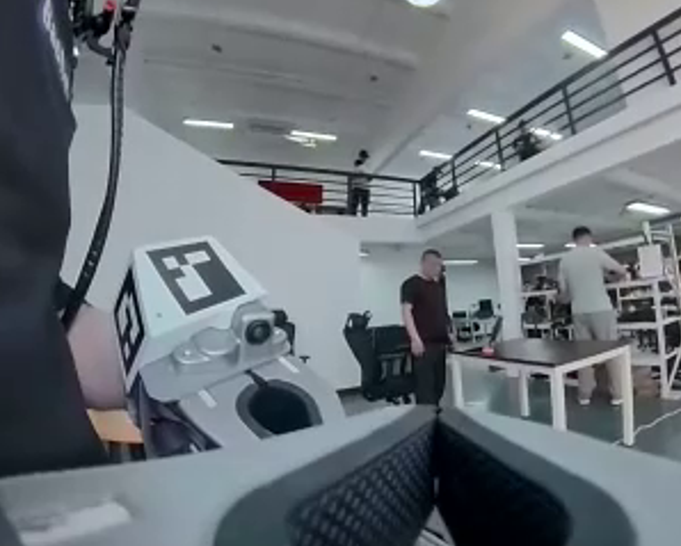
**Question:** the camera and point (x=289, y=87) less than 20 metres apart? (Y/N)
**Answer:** Y

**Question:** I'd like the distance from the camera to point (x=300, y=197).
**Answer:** 5.75 metres

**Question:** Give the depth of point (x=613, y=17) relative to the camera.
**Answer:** 2.28 metres

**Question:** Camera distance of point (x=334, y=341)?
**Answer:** 4.24 metres

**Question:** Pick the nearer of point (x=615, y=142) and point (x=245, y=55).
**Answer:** point (x=615, y=142)

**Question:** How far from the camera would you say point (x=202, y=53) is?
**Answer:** 5.68 metres

